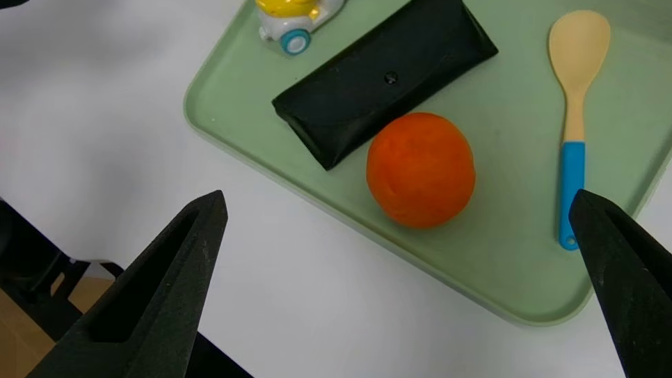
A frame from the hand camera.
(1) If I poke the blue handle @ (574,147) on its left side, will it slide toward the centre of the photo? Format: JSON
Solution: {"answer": "no"}
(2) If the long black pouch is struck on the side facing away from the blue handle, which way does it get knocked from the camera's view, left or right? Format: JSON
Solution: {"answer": "right"}
